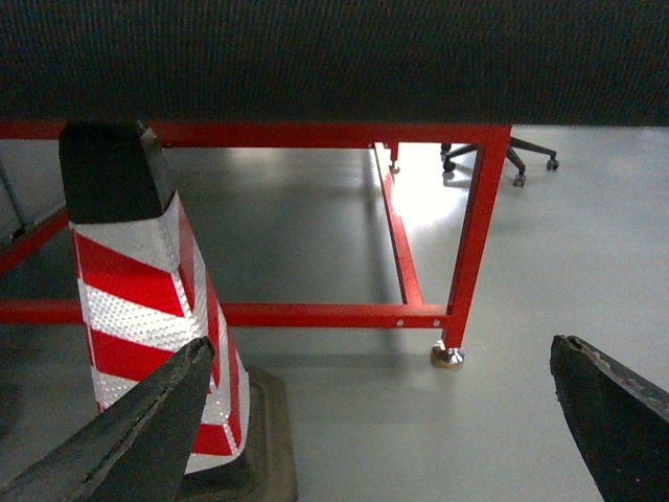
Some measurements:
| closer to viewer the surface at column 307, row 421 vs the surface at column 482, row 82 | surface at column 482, row 82 |
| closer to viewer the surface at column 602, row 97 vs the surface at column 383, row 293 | surface at column 602, row 97 |
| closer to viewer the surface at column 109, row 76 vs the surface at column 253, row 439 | surface at column 109, row 76 |
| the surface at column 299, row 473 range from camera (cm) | 75.0 |
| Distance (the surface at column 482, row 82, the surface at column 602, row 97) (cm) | 3.5 |
